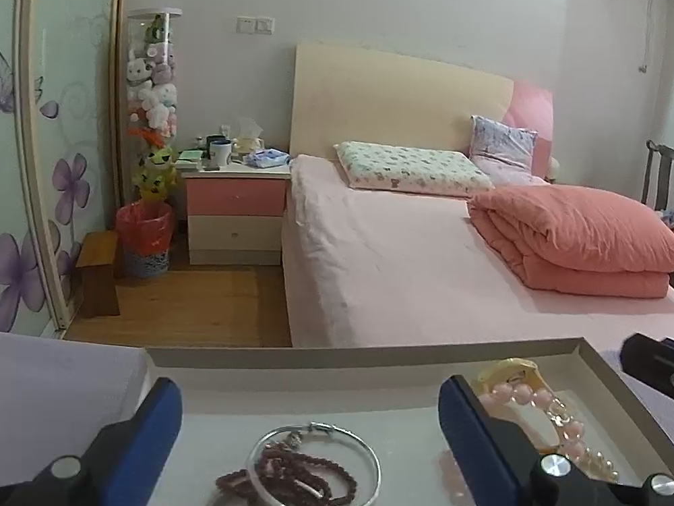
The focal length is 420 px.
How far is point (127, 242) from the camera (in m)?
1.658
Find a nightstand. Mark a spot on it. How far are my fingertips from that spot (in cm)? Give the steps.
Where the fingertips would meet: pixel (310, 387), depth ≈ 13.1 cm
Nightstand: pixel (236, 205), depth ≈ 177.6 cm
Ahead = object depth - fingertip depth = 177.6 - 13.1 = 164.5 cm
Right of the fingertips ≈ -32.7 cm
Down from the fingertips ≈ -35.7 cm
Straight-line distance = √(ahead² + right² + down²) = √(164.5² + (-32.7)² + (-35.7)²) = 171.5 cm
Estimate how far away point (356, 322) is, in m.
0.879
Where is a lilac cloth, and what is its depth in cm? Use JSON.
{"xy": [52, 394], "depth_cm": 22.9}
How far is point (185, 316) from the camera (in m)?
1.560
